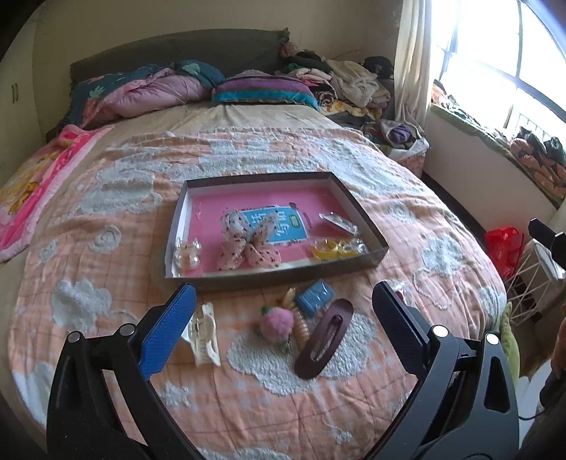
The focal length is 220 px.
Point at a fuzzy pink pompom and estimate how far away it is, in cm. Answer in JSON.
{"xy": [276, 323], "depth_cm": 21.1}
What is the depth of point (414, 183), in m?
0.54
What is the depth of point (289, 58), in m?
1.48
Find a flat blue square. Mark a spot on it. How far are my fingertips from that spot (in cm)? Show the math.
Where the fingertips would meet: at (282, 282), depth ≈ 13.1 cm
Flat blue square: at (315, 297), depth ≈ 24.7 cm
Ahead = object depth − fingertip depth = 24.7 − 13.1 = 11.6 cm
Right of the fingertips ≈ 3.9 cm
Down from the fingertips ≈ 5.1 cm
Distance = √(ahead² + right² + down²) = √(11.6² + 3.9² + 5.1²) = 13.3 cm
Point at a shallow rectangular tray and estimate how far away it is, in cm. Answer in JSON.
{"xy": [357, 209], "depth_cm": 37.0}
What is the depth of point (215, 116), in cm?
86.8
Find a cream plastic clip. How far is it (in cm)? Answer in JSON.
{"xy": [203, 334], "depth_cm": 19.1}
